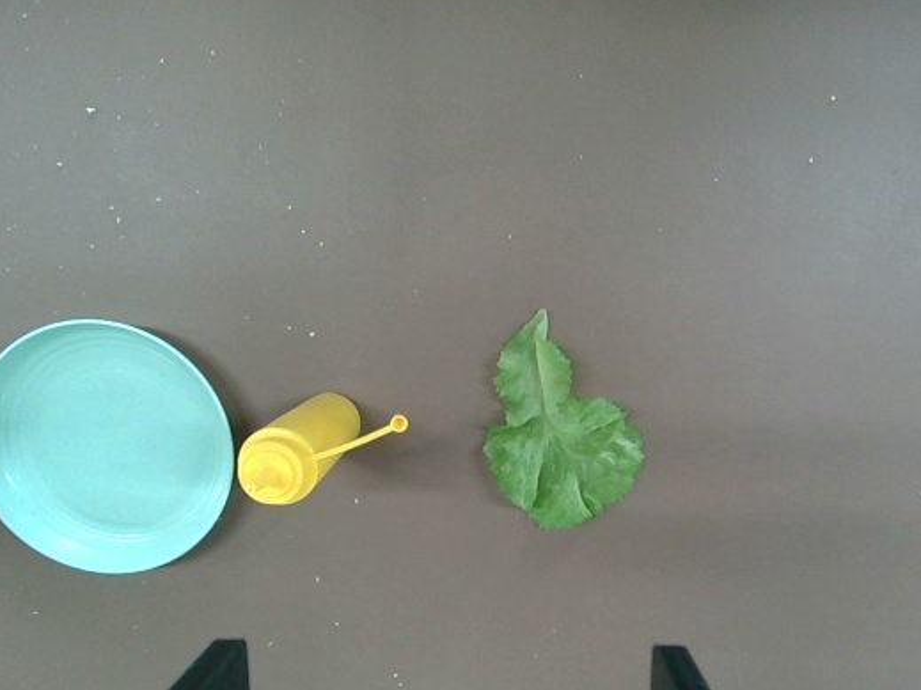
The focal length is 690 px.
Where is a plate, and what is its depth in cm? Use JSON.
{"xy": [100, 439], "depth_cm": 53.4}
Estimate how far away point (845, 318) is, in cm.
53.2
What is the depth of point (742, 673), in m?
0.58
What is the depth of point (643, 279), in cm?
52.5
